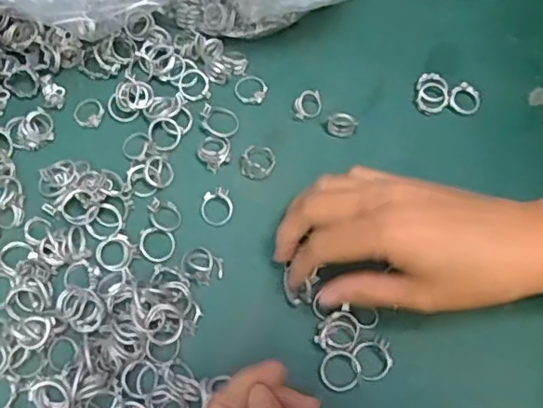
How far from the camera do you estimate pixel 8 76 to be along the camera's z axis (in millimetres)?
397

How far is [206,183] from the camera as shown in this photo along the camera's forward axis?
382mm

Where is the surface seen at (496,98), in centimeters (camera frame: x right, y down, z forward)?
(15.0, -7.1, 41.9)

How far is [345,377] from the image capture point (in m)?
0.342

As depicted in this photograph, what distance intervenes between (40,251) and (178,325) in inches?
3.78

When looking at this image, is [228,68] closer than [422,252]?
No

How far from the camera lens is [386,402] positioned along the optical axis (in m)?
0.337

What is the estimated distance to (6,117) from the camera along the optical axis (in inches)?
15.61

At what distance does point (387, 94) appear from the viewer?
418 millimetres

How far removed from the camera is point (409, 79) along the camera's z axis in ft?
1.391

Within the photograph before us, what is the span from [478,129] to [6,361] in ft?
1.075

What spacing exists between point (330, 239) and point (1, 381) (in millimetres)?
201

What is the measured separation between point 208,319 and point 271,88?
0.535 ft

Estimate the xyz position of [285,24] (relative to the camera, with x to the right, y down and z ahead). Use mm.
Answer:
(10, -123, 418)

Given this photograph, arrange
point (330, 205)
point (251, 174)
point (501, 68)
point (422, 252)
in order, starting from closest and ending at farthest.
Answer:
point (422, 252) < point (330, 205) < point (251, 174) < point (501, 68)

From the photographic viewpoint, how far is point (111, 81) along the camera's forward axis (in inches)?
16.13

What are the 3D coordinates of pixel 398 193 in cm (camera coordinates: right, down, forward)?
(6.1, -0.5, 29.9)

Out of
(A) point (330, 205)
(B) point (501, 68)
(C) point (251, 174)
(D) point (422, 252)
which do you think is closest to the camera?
(D) point (422, 252)

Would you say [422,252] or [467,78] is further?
[467,78]

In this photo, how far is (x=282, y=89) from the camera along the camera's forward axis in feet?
1.353

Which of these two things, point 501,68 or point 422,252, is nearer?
point 422,252

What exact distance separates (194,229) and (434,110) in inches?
7.01

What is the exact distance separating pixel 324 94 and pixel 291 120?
0.098ft
